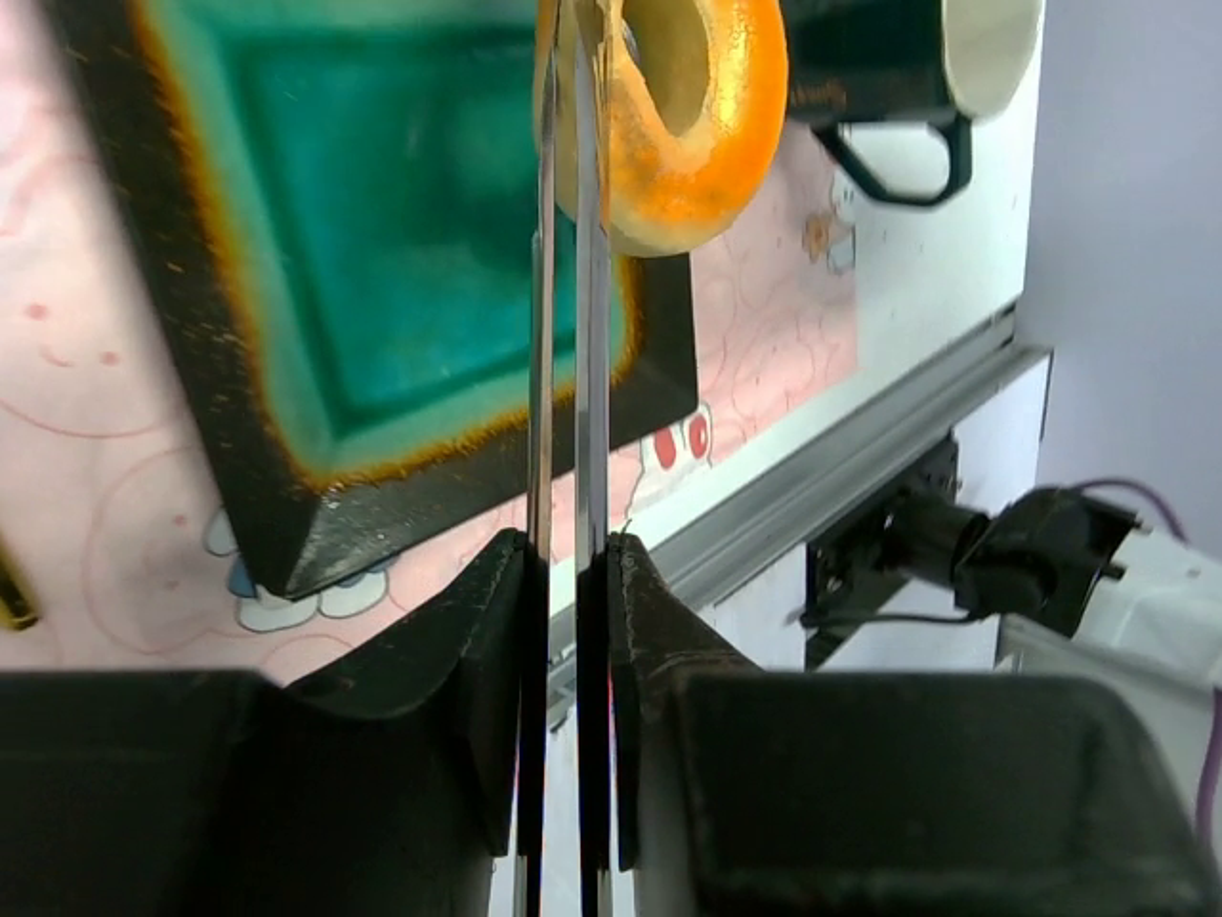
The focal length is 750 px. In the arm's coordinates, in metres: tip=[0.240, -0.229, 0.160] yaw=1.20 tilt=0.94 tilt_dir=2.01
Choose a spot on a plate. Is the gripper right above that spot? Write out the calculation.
Plate: pixel (319, 161)
Going straight down, the gripper lands at: (302, 440)
Error right in the image ≈ 0.014 m
Error up in the image ≈ 0.086 m
Image right, in the arm's axes = (cos(yaw), sin(yaw)) = (cos(1.20), sin(1.20)) = (0.362, 0.932)
Image up, in the arm's axes = (-sin(yaw), cos(yaw)) = (-0.932, 0.362)
Move = error right × image right + error up × image up = 0.014 × (0.362, 0.932) + 0.086 × (-0.932, 0.362) = (-0.075, 0.044) m
Target = tip + move = (0.240, -0.229) + (-0.075, 0.044) = (0.165, -0.185) m
Distance to move = √((-0.075)² + 0.044²) = 0.087 m
Lined up (within 0.02 m)? 0.087 ≥ 0.02, so no
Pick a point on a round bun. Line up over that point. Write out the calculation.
Round bun: pixel (697, 81)
Going straight down, the gripper lands at: (302, 440)
Error right in the image ≈ 0.071 m
Error up in the image ≈ 0.101 m
Image right, in the arm's axes = (cos(yaw), sin(yaw)) = (cos(1.20), sin(1.20)) = (0.362, 0.932)
Image up, in the arm's axes = (-sin(yaw), cos(yaw)) = (-0.932, 0.362)
Move = error right × image right + error up × image up = 0.071 × (0.362, 0.932) + 0.101 × (-0.932, 0.362) = (-0.068, 0.103) m
Target = tip + move = (0.240, -0.229) + (-0.068, 0.103) = (0.172, -0.126) m
Distance to move = √((-0.068)² + 0.103²) = 0.123 m
Lined up to begin with (within 0.02 m)? 0.123 ≥ 0.02, so no
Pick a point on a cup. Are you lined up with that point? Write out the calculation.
Cup: pixel (940, 65)
Going straight down, the gripper lands at: (302, 440)
Error right in the image ≈ 0.201 m
Error up in the image ≈ 0.124 m
Image right, in the arm's axes = (cos(yaw), sin(yaw)) = (cos(1.20), sin(1.20)) = (0.362, 0.932)
Image up, in the arm's axes = (-sin(yaw), cos(yaw)) = (-0.932, 0.362)
Move = error right × image right + error up × image up = 0.201 × (0.362, 0.932) + 0.124 × (-0.932, 0.362) = (-0.043, 0.232) m
Target = tip + move = (0.240, -0.229) + (-0.043, 0.232) = (0.197, 0.003) m
Distance to move = √((-0.043)² + 0.232²) = 0.236 m
Lined up (within 0.02 m)? 0.236 ≥ 0.02, so no
